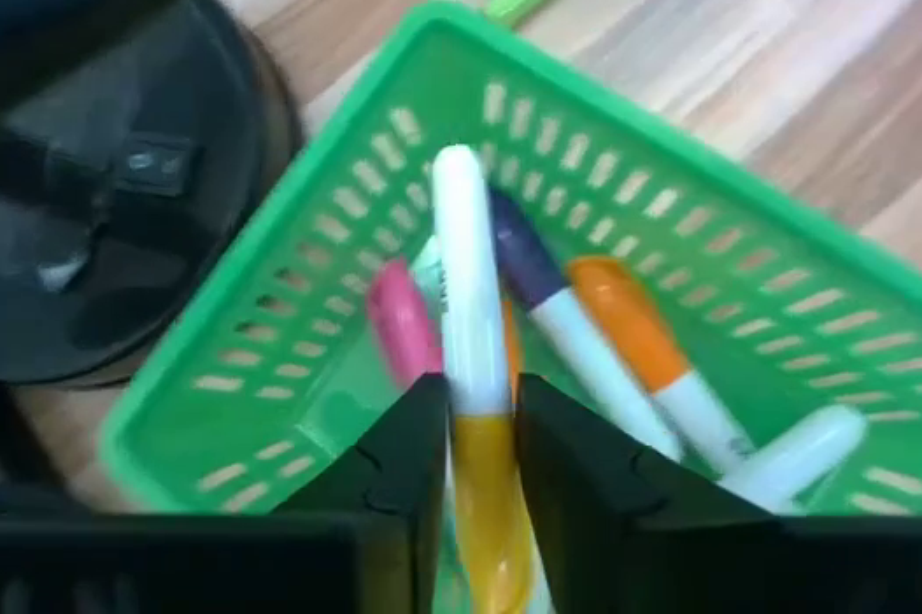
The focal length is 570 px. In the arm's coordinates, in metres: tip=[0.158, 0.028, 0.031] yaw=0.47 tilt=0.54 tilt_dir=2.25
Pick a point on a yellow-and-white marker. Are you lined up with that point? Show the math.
Yellow-and-white marker: at (465, 316)
Going straight down, the gripper lands at: (483, 403)
Offset right in the picture ~ -0.002 m
Offset up in the picture ~ 0.016 m
Picture right, in the arm's axes = (cos(yaw), sin(yaw)) = (cos(0.47), sin(0.47)) = (0.892, 0.453)
Picture up, in the arm's axes = (-sin(yaw), cos(yaw)) = (-0.453, 0.892)
Move = offset right * picture right + offset up * picture up = -0.002 * (0.892, 0.453) + 0.016 * (-0.453, 0.892) = (-0.009, 0.013) m
New position = tip + move = (0.158, 0.028) + (-0.009, 0.013) = (0.149, 0.041) m
Distance to move = sqrt((-0.009)**2 + 0.013**2) = 0.016 m
Lined up (within 0.02 m)? 0.016 < 0.02, so yes
